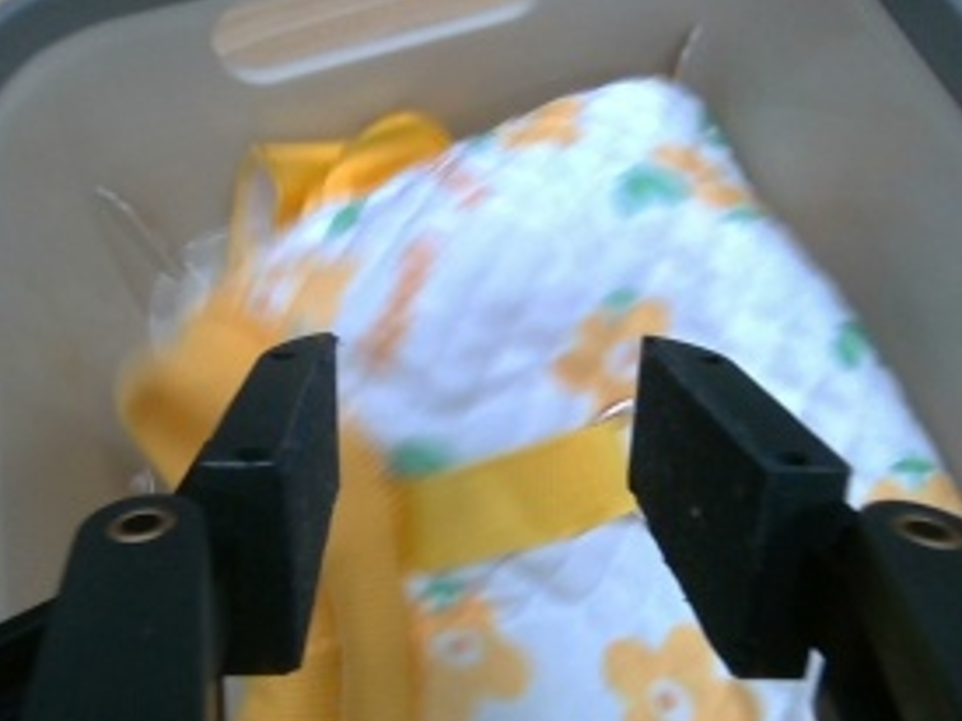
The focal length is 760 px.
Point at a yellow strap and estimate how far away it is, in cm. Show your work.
Location: (533, 498)
Opposite edges: (502, 456), (528, 547)
Apparent size = sqrt((528 - 502)**2 + (547 - 456)**2) = 95 px
Real size ~ 1.9 cm
Depth = focal length * real size / apparent size = 760 * 1.9 / 95 = 15.2 cm
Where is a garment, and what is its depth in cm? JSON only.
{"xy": [568, 239], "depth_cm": 16.2}
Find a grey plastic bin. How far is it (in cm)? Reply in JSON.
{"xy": [949, 194], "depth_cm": 14.6}
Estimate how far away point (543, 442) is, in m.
0.156
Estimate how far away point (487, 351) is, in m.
0.158
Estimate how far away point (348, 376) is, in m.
0.155
